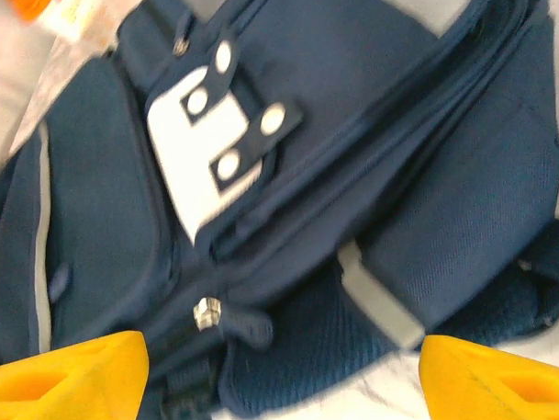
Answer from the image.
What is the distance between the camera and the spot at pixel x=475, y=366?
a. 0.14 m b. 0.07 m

b

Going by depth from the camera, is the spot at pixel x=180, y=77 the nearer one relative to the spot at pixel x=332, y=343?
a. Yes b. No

b

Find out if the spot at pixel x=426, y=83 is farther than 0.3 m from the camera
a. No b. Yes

a

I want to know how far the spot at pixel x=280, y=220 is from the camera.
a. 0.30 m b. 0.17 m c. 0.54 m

b

